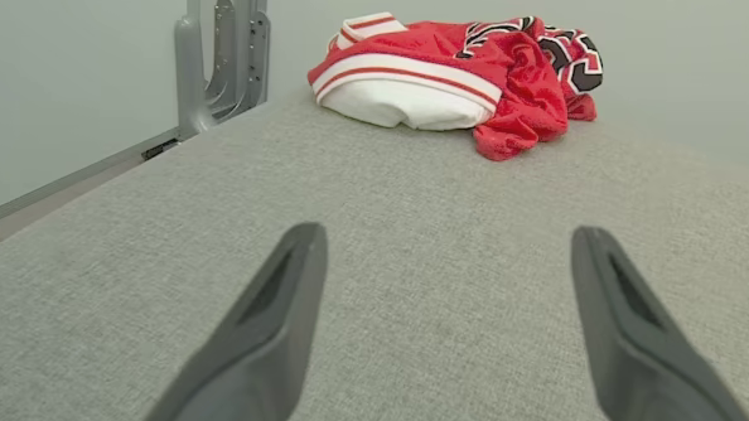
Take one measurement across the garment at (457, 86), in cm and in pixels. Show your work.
True size ≈ 21.9 cm
Endpoints: (309, 82), (590, 90)
Apparent size = √((590 − 309)² + (90 − 82)²) = 281 px
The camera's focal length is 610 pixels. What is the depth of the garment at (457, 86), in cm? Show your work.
Depth = focal length × true size / apparent size = 610 × 21.9 / 281 = 47.5 cm
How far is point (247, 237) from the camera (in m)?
0.302
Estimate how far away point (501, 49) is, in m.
0.459
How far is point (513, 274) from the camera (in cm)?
30.5
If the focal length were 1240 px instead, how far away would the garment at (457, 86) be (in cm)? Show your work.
Depth = focal length × true size / apparent size = 1240 × 21.9 / 281 = 96.6 cm
